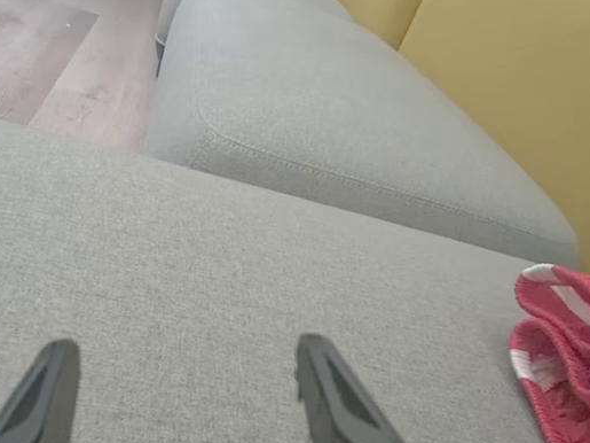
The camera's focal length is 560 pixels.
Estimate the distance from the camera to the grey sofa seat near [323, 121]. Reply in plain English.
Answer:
Roughly 74.2cm.
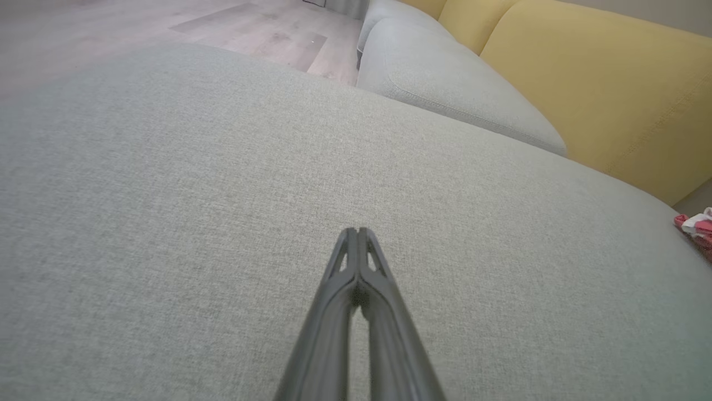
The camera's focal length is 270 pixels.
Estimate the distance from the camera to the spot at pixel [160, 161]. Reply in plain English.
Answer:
Roughly 19.6cm.
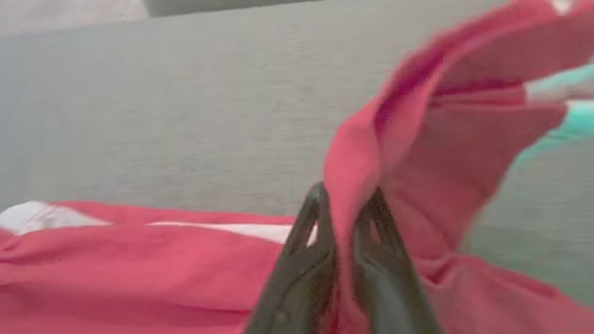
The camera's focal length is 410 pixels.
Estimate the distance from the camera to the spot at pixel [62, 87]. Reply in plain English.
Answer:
Roughly 32.4cm.
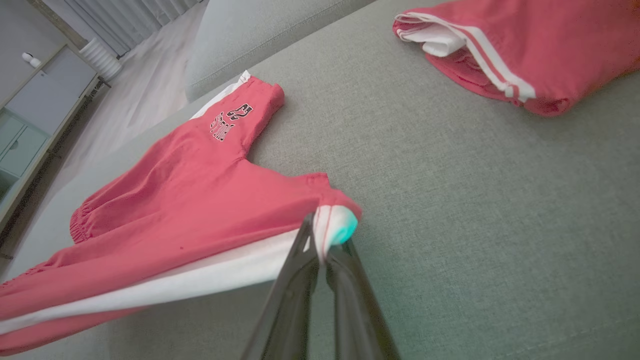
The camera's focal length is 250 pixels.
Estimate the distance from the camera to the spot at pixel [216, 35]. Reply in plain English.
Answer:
Roughly 65.2cm.
